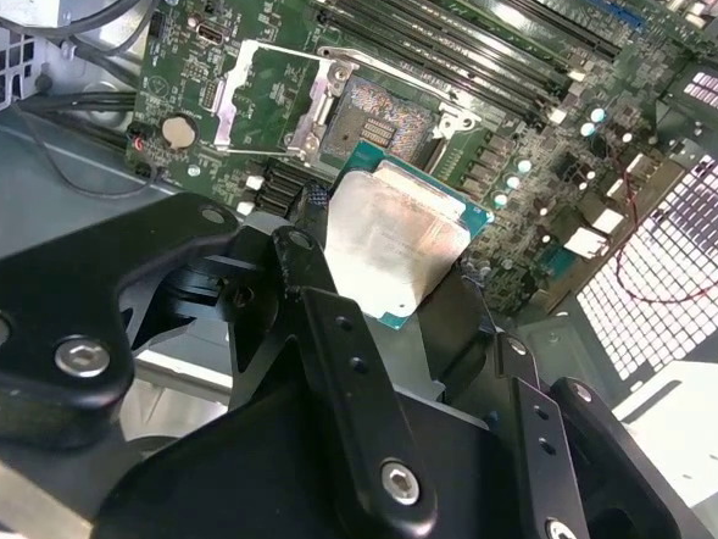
1. Distance from camera to pixel (115, 116): does it exceed 20 cm?
yes
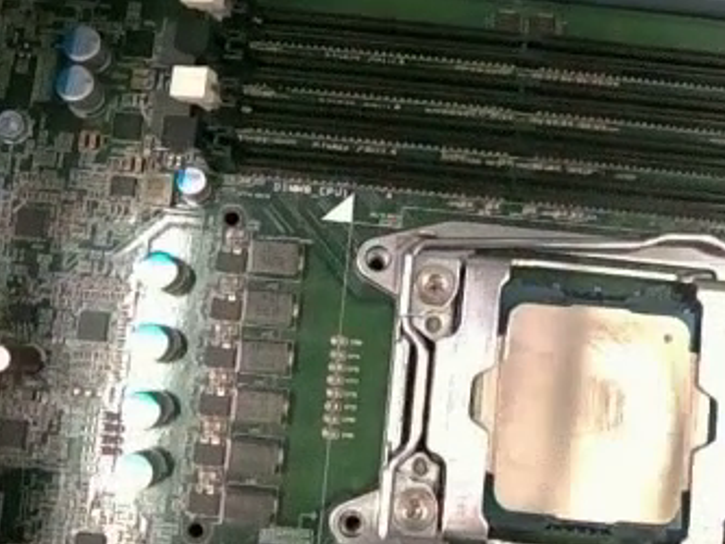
2. Distance from camera to pixel (138, 392): does it exceed 10 cm?
yes
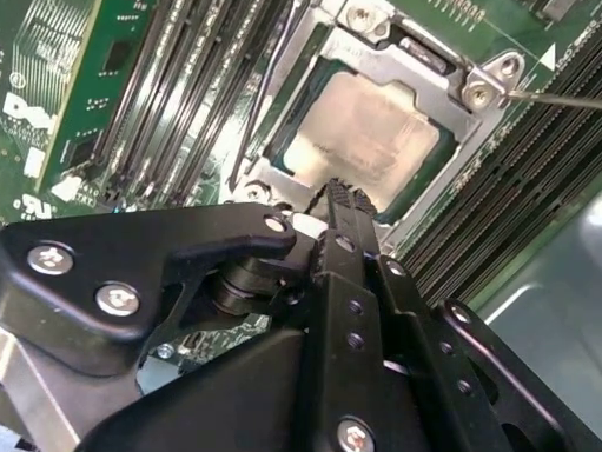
3. Distance from camera to pixel (540, 305): does it exceed 11 cm?
yes
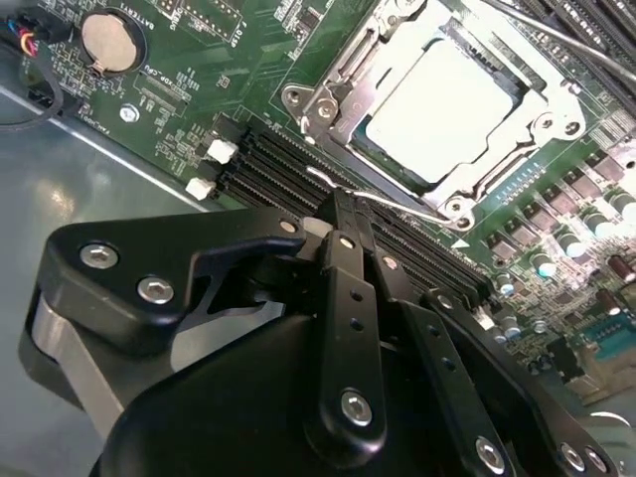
4. Distance from camera to pixel (599, 151): does it exceed 30 cm?
no
